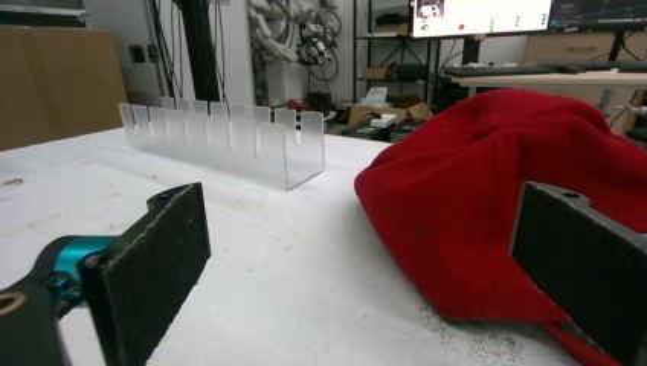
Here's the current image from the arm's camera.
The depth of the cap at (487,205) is 163 mm.
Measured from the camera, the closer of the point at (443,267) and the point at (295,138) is the point at (443,267).
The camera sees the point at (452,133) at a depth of 236 mm.
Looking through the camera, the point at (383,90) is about 2864 mm away.
